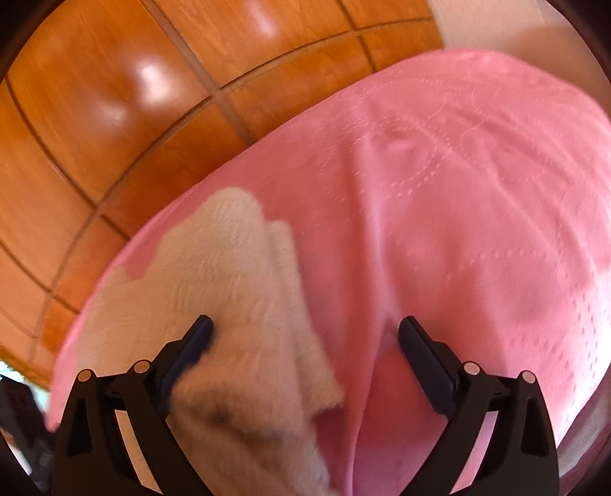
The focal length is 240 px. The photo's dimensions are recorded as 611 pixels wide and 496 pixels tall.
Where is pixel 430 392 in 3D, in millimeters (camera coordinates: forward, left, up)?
(73, -51, -55)

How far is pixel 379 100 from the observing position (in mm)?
301

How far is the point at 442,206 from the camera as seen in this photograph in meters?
0.14

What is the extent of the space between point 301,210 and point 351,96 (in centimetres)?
31.3

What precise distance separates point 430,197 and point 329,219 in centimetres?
7.9

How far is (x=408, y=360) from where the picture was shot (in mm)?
94

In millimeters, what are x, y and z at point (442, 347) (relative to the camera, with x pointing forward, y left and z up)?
(79, -57, -37)

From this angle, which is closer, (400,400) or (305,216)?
(400,400)

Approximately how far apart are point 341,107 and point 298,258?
32.0 cm

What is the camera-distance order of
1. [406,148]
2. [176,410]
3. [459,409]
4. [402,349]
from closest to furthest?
[459,409] < [176,410] < [402,349] < [406,148]

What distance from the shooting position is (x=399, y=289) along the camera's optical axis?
120 millimetres

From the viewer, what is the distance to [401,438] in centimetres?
7.8

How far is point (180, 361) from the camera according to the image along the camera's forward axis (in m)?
0.08

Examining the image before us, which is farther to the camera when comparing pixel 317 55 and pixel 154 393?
pixel 317 55

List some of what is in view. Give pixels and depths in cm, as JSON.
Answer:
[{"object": "pink bedspread", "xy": [477, 229], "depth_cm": 11.6}]

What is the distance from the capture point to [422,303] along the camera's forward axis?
110mm

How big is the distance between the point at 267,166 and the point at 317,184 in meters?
0.11

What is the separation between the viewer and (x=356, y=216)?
0.16m
